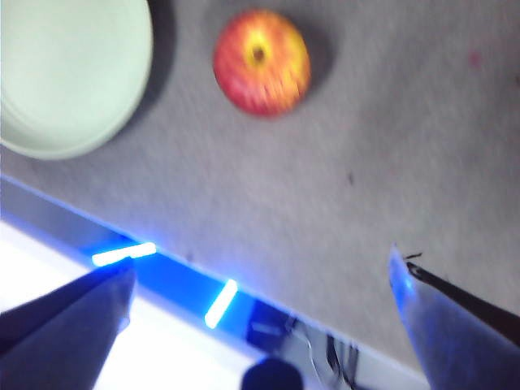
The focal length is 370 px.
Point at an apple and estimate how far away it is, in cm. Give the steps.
Pixel: (261, 56)
Edge pixels: (225, 26), (299, 100)
Span in pixels = √((299 − 225)² + (100 − 26)²) = 105 px
Physical span ≈ 7.5 cm
Distance = focal length × physical span ÷ span in pixels = 370 × 7.5 ÷ 105 = 26.4 cm
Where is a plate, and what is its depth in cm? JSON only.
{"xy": [76, 56], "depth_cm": 34.0}
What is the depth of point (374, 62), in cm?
30.6
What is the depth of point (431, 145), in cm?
30.5
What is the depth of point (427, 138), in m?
0.304
